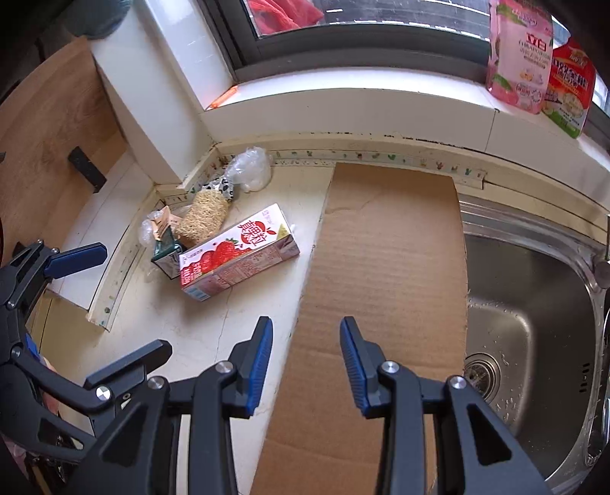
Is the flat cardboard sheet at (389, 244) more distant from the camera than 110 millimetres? Yes
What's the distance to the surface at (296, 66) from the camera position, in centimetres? It's about 28.6 centimetres away.
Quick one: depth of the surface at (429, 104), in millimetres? I'd estimate 202 millimetres.
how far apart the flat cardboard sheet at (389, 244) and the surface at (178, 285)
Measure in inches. ~10.3 inches
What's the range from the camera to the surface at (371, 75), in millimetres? It's 234 millimetres away.
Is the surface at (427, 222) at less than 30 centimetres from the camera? Yes
